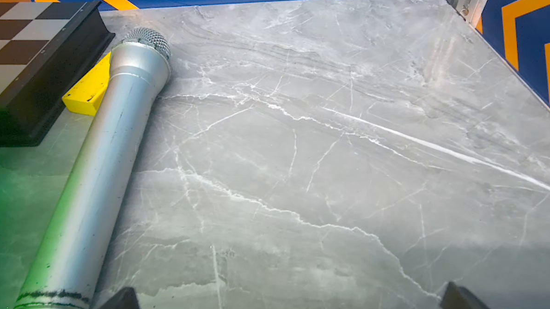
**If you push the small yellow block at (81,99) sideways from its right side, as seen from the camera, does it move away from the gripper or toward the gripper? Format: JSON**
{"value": "away from the gripper"}

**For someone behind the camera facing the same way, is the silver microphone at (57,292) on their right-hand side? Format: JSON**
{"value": "no"}

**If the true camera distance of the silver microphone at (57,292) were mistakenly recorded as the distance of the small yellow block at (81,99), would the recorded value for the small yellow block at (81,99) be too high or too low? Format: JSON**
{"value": "too low"}

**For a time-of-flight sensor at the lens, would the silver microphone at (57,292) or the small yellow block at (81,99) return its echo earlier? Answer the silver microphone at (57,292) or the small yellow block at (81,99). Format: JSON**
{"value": "the silver microphone"}

